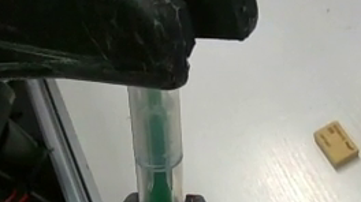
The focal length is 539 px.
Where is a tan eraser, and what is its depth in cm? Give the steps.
Location: (335, 144)
Opposite edges: (322, 127), (349, 162)
Apparent size = √((349 − 322)² + (162 − 127)²) = 44 px
Real size ≈ 3.5 cm
Depth = focal length × real size ÷ apparent size = 539 × 3.5 ÷ 44 = 42.9 cm
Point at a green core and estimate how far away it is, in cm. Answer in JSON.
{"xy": [156, 156], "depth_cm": 10.9}
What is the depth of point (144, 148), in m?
0.109
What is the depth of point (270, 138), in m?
0.459
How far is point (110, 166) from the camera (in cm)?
49.6
